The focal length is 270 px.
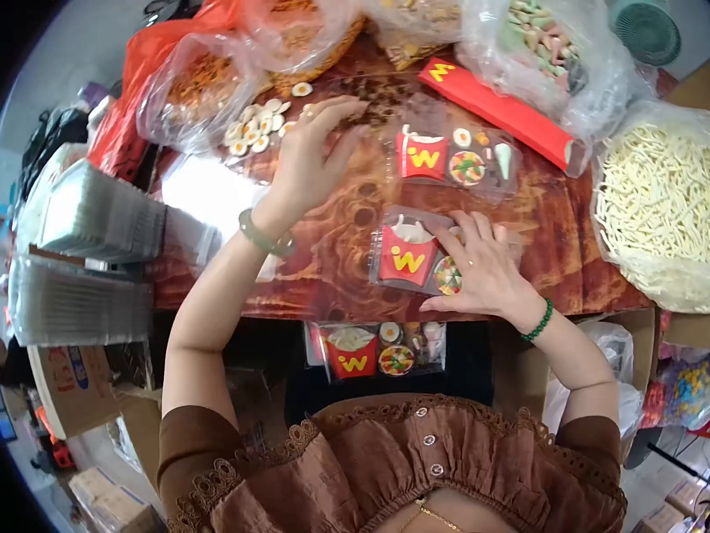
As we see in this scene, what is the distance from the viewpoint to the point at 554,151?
1.114 ft

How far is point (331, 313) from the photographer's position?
1.299 ft

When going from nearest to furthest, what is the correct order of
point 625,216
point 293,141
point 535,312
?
point 293,141 < point 535,312 < point 625,216

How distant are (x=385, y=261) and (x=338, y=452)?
0.245 metres

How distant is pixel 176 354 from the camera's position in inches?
10.00

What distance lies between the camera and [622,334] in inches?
17.19

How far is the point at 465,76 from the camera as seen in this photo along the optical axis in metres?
0.361

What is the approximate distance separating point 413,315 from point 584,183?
0.394 m

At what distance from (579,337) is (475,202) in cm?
23.8

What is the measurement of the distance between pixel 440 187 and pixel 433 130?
0.102 m

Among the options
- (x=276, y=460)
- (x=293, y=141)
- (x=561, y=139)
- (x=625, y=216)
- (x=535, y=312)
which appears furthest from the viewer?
(x=561, y=139)

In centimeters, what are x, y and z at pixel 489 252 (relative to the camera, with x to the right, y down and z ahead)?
(16.7, -1.8, 31.0)

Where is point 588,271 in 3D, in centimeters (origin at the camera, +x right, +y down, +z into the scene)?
(38.8, 0.6, 33.1)

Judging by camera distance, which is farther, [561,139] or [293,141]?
[561,139]

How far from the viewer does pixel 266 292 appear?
0.417 m

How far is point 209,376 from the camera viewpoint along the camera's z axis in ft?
0.856

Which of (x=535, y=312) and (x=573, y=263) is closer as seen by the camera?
(x=535, y=312)

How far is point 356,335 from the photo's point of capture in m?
0.426

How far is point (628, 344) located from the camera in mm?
426

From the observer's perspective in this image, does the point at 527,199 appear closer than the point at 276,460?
No

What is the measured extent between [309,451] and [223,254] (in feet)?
0.663

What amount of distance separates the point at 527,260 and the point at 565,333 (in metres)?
0.147

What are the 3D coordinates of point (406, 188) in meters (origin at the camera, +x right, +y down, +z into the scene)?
(0.075, -0.115, 0.386)
